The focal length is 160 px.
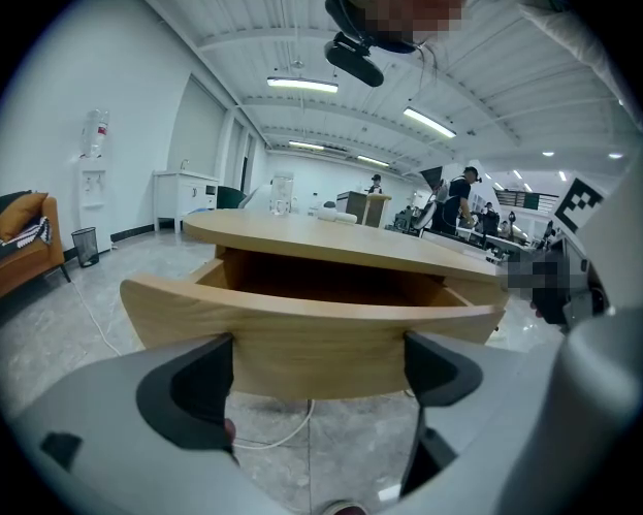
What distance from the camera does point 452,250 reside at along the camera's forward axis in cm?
49.3

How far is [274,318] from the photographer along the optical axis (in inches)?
4.24

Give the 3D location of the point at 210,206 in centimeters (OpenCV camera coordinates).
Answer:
(-185.4, -84.9, 221.1)

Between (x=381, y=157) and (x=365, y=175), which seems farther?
(x=365, y=175)

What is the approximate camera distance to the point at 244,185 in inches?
183.21

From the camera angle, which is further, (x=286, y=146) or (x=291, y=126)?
(x=286, y=146)

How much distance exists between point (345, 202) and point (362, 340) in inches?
75.36

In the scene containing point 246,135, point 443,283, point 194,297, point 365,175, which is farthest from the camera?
point 365,175

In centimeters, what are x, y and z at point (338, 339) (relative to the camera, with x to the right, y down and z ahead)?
(1.3, 6.5, 11.5)

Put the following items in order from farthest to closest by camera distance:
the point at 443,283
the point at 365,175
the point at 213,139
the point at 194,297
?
1. the point at 365,175
2. the point at 213,139
3. the point at 443,283
4. the point at 194,297

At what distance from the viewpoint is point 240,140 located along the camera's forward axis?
11.589ft

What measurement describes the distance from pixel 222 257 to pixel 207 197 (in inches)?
107.51

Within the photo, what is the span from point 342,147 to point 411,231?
3808mm

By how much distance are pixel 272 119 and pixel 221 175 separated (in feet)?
7.623

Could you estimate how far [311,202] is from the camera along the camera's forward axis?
19.182 ft

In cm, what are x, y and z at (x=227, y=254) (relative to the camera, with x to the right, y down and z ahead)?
(-12.5, -0.4, 18.9)

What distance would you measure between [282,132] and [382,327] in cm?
588.5

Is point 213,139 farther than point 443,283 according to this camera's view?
Yes

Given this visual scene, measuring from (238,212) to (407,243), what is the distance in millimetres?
453

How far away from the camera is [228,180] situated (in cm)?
365.0

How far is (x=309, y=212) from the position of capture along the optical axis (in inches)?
234.88

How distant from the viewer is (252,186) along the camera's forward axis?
15.679 feet

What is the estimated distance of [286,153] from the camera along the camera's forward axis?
17.093 ft
